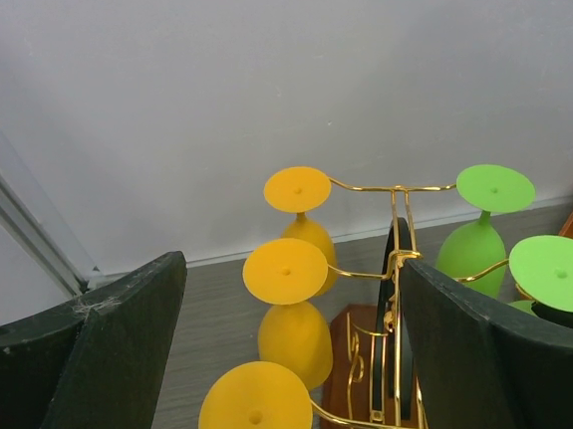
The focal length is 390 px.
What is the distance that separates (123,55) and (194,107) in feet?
0.342

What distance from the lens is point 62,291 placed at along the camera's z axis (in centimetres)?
70.0

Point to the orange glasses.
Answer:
(285, 271)

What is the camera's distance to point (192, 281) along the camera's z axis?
685 mm

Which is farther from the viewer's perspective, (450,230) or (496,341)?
(450,230)

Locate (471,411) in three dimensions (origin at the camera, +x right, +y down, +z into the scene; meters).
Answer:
(0.043, 0.046, 0.088)

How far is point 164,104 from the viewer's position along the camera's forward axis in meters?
0.519

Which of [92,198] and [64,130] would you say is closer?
[64,130]

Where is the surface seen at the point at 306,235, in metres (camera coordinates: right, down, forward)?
(0.025, 0.025, 0.475)

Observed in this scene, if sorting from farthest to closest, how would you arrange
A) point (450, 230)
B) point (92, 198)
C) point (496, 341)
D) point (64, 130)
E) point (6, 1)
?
point (450, 230) > point (92, 198) > point (64, 130) > point (6, 1) > point (496, 341)

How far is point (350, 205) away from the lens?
688 millimetres

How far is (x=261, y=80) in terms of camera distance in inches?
20.19

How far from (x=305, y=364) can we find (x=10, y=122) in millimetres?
478

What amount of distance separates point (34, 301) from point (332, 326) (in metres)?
0.473

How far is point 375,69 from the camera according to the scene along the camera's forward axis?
1.707 ft

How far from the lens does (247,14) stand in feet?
1.496

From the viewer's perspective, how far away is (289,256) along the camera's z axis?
0.355 meters

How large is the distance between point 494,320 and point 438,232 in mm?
659
